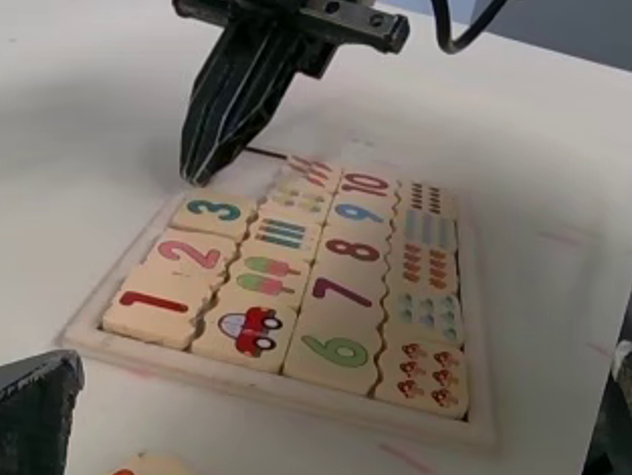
the spot at [374, 342] depth value = 25.4 cm
depth reading for the spot at [5, 199] = 29.2 cm
the spot at [243, 71] distance to camera = 33.6 cm
camera depth of the spot at [229, 156] = 34.8 cm
the spot at [1, 172] distance from lens = 31.2 cm
the spot at [259, 21] distance from viewpoint = 33.8 cm
